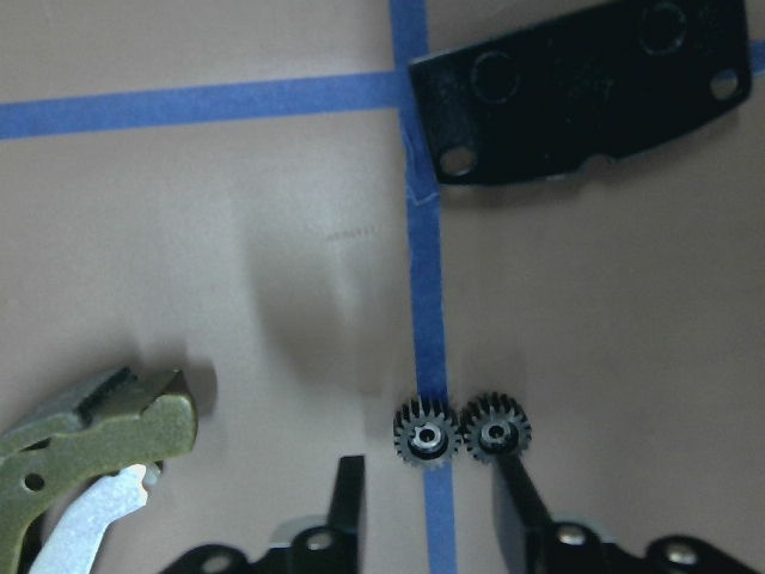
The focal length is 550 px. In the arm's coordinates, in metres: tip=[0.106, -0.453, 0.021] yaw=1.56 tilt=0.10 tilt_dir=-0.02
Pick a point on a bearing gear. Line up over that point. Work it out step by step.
Bearing gear: at (426, 429)
Going straight down, the gripper lands at: (424, 452)
Offset right in the picture ≈ 0.000 m
Offset up in the picture ≈ 0.007 m
Picture right, in the arm's axes = (cos(yaw), sin(yaw)) = (cos(1.56), sin(1.56)) = (0.011, 1.000)
Picture up, in the arm's axes = (-sin(yaw), cos(yaw)) = (-1.000, 0.011)
Move = offset right * picture right + offset up * picture up = 0.000 * (0.011, 1.000) + 0.007 * (-1.000, 0.011) = (-0.007, 0.000) m
Target = tip + move = (0.106, -0.453) + (-0.007, 0.000) = (0.099, -0.453) m
Length of the move = sqrt((-0.007)^2 + 0.000^2) = 0.007 m
Already lined up (within 0.02 m)? 0.007 < 0.02, so yes
